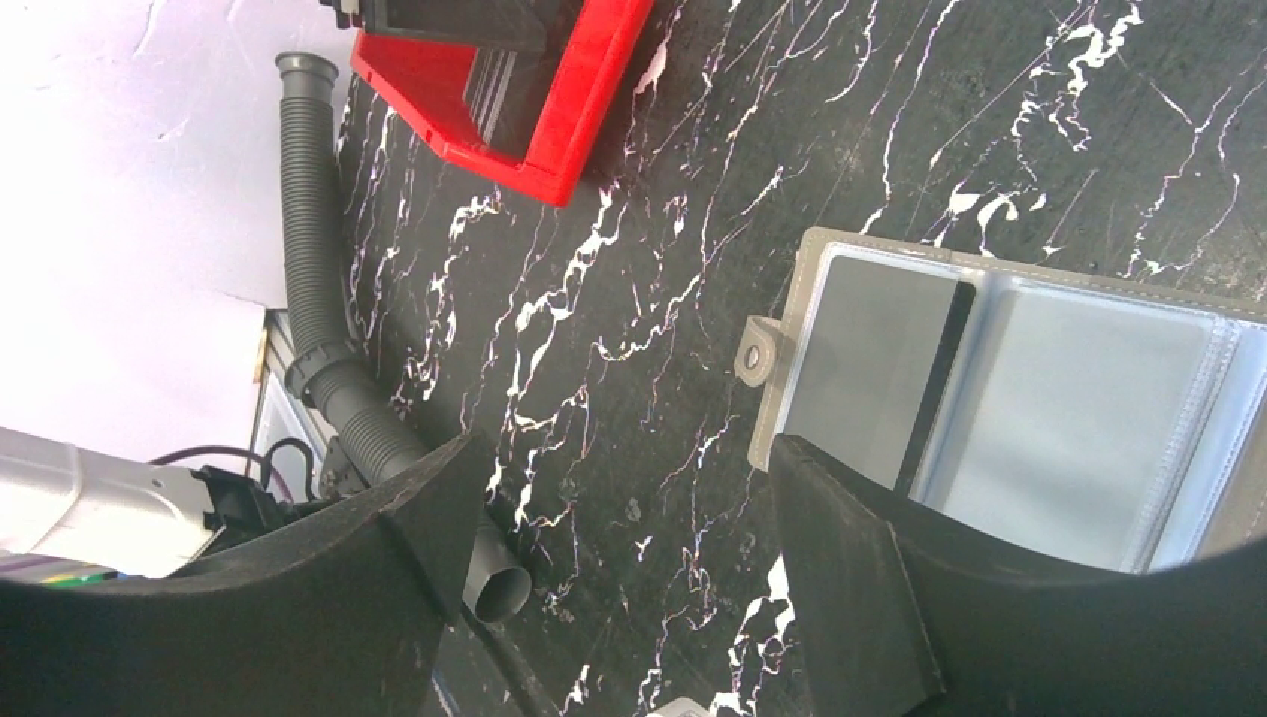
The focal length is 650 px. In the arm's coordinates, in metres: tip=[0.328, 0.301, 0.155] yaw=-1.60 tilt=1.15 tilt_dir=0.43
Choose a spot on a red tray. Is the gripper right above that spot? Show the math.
Red tray: at (416, 70)
Where the gripper would land: (865, 434)
Error right in the image ~ -0.253 m
Error up in the image ~ 0.222 m
Image right, in the arm's axes = (cos(yaw), sin(yaw)) = (cos(-1.60), sin(-1.60)) = (-0.029, -1.000)
Image up, in the arm's axes = (-sin(yaw), cos(yaw)) = (1.000, -0.029)
Move = error right * image right + error up * image up = -0.253 * (-0.029, -1.000) + 0.222 * (1.000, -0.029) = (0.229, 0.247) m
New position = tip + move = (0.328, 0.301) + (0.229, 0.247) = (0.557, 0.548) m
Distance to move = sqrt(0.229**2 + 0.247**2) = 0.337 m
Lined up (within 0.02 m)? 0.337 >= 0.02, so no
